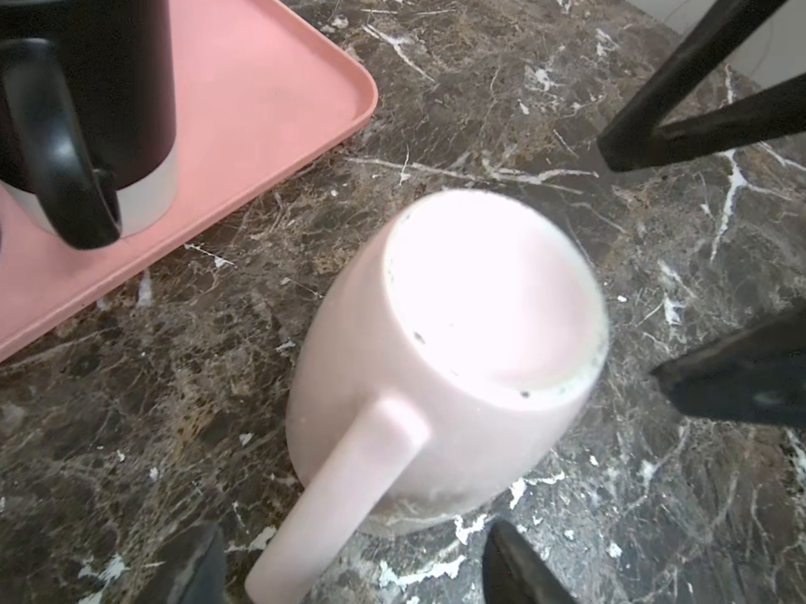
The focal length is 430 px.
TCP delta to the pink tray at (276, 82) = left 44 millimeters, up 81 millimeters, forward 234 millimeters
